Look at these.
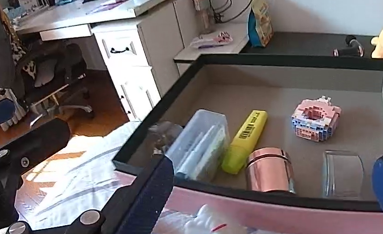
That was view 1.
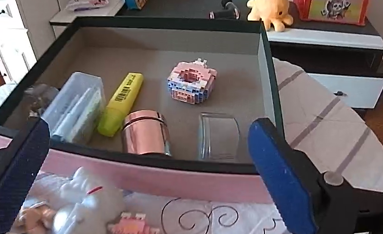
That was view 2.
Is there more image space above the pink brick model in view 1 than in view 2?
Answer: yes
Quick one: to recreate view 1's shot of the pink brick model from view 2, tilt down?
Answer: no
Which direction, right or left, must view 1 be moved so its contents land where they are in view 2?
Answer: left
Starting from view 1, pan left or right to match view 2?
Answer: right
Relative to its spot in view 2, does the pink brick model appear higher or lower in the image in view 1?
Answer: lower
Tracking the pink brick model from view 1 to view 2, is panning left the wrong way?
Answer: no
